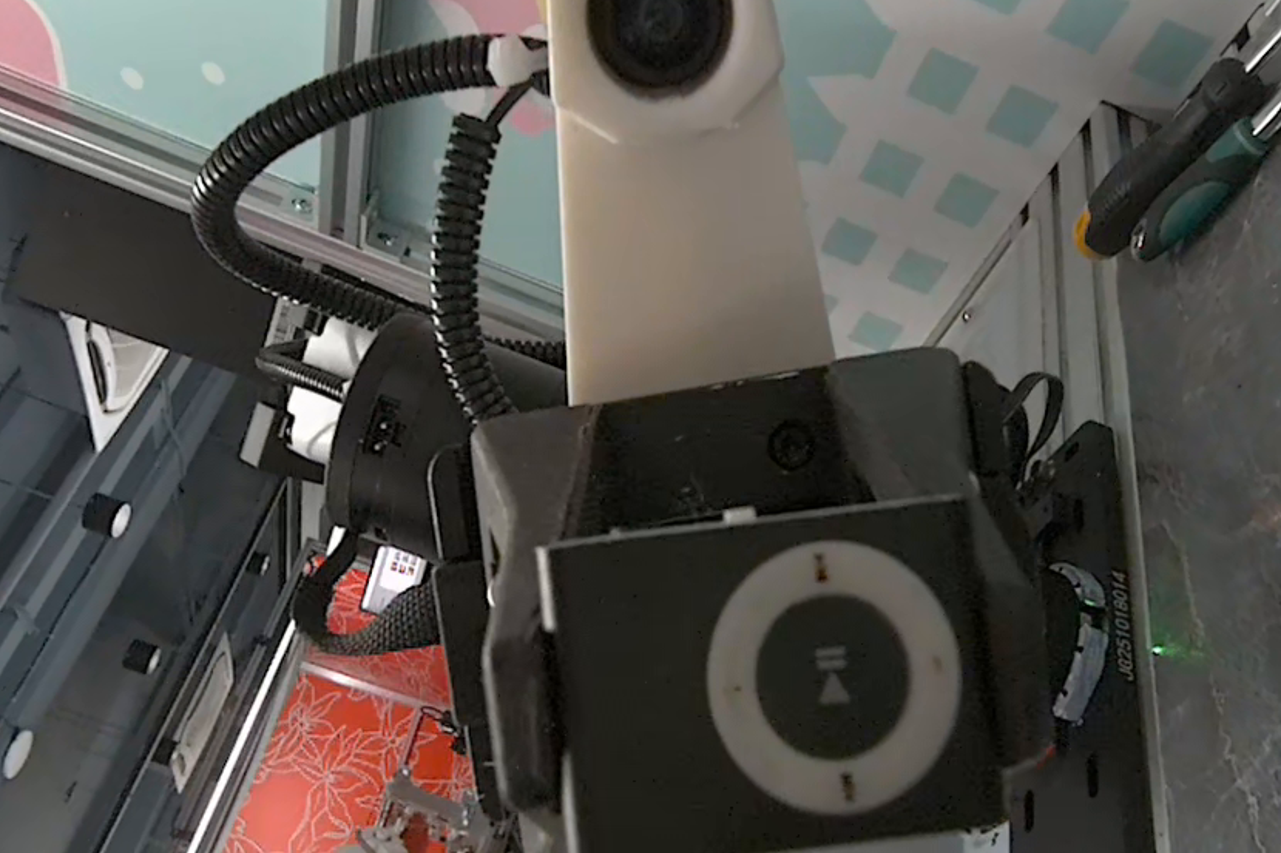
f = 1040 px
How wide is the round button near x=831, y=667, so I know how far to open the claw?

13 mm

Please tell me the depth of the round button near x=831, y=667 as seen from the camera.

90 mm

